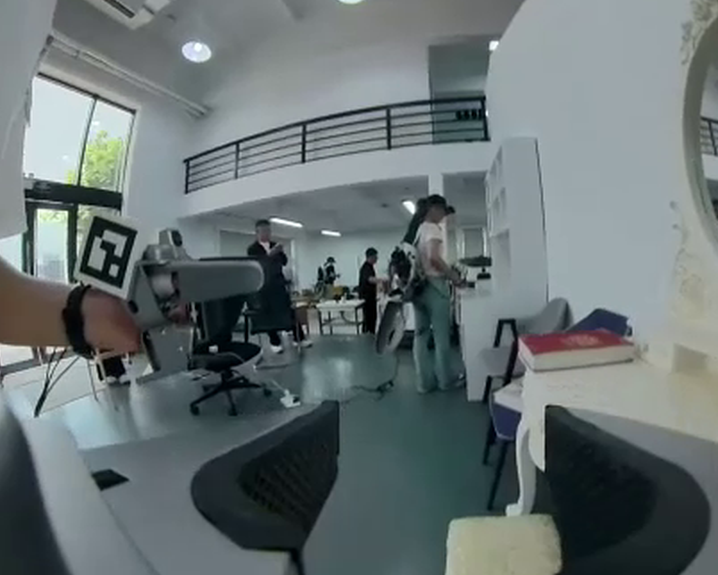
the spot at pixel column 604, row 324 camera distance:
0.8 m
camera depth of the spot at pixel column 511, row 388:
1.0 m
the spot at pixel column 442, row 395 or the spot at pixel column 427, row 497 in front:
the spot at pixel column 427, row 497
